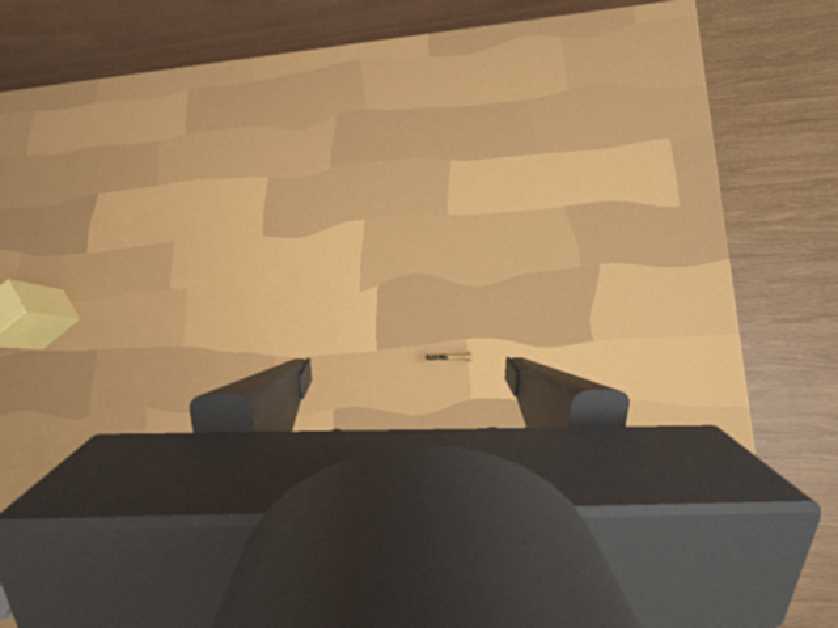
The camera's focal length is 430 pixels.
Pointing the fingers straight at point x=521, y=232 calls for a shift of 100 mm right and 23 mm up.
Pointing the fingers straight at point x=520, y=225 calls for a shift of 99 mm right and 28 mm up.
Measured from the fingertips, the bolt at x=451, y=356 is 197 mm away.
Only counting the approach direction, the block at x=33, y=314 is forward of the fingertip plane by 226 mm.
Laterally, the block at x=33, y=314 lies away from the gripper tips by 322 mm left.
